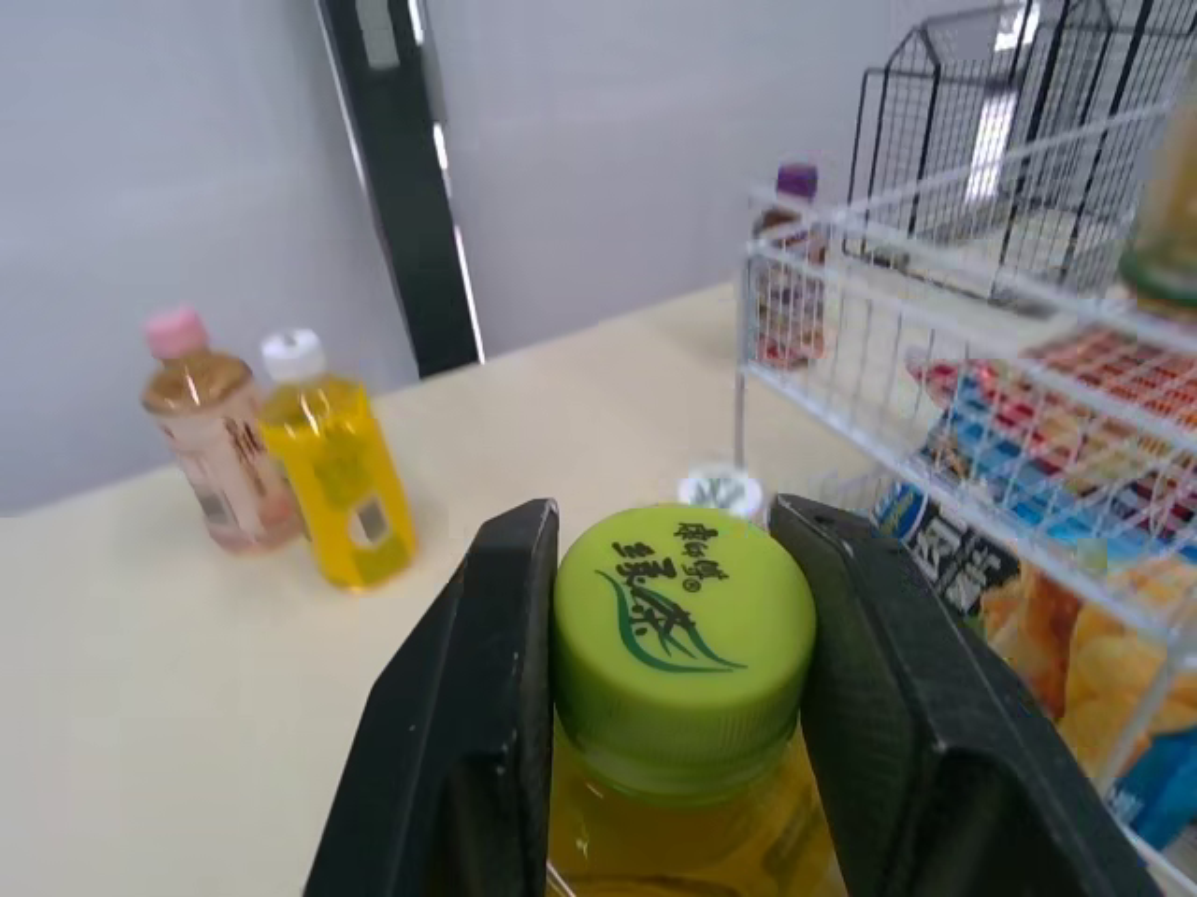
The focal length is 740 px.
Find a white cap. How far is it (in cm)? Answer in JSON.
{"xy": [292, 354], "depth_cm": 37.2}
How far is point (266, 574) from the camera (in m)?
0.47
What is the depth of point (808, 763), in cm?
8.9
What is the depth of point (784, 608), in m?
0.08
